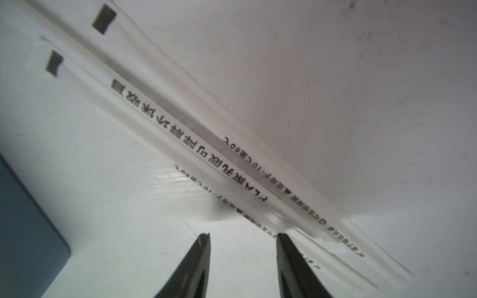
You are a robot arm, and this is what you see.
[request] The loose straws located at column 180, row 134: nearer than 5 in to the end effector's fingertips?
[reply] Yes.
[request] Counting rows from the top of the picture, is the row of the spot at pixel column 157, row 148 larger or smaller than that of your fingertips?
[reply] Smaller.
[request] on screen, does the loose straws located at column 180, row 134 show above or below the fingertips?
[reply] Above.
